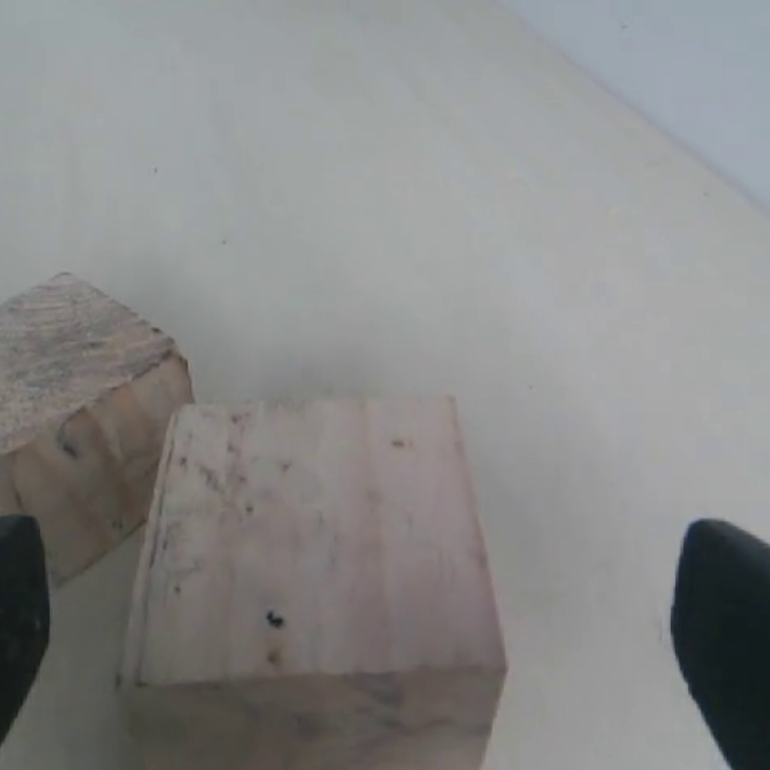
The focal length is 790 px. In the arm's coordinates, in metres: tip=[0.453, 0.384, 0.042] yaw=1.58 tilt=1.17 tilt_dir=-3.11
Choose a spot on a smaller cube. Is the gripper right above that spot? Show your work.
Smaller cube: pixel (44, 403)
Where the gripper would land: (358, 606)
Gap right in the picture ≈ -0.071 m
Gap up in the picture ≈ 0.058 m
Picture right, in the arm's axes = (cos(yaw), sin(yaw)) = (cos(1.58), sin(1.58)) = (-0.009, 1.000)
Picture up, in the arm's axes = (-sin(yaw), cos(yaw)) = (-1.000, -0.009)
Move = gap right * picture right + gap up * picture up = -0.071 * (-0.009, 1.000) + 0.058 * (-1.000, -0.009) = (-0.057, -0.072) m
Target = tip + move = (0.453, 0.384) + (-0.057, -0.072) = (0.396, 0.312) m
Length of the move = sqrt((-0.057)^2 + (-0.072)^2) = 0.092 m
Lined up (within 0.02 m)? 0.092 >= 0.02, so no
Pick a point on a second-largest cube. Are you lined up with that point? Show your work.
Second-largest cube: pixel (316, 547)
Where the gripper would land: (358, 606)
Gap right in the picture ≈ -0.007 m
Gap up in the picture ≈ 0.011 m
Picture right, in the arm's axes = (cos(yaw), sin(yaw)) = (cos(1.58), sin(1.58)) = (-0.009, 1.000)
Picture up, in the arm's axes = (-sin(yaw), cos(yaw)) = (-1.000, -0.009)
Move = gap right * picture right + gap up * picture up = -0.007 * (-0.009, 1.000) + 0.011 * (-1.000, -0.009) = (-0.011, -0.007) m
Target = tip + move = (0.453, 0.384) + (-0.011, -0.007) = (0.442, 0.377) m
Length of the move = sqrt((-0.011)^2 + (-0.007)^2) = 0.013 m
Lined up (within 0.02 m)? 0.013 < 0.02, so yes
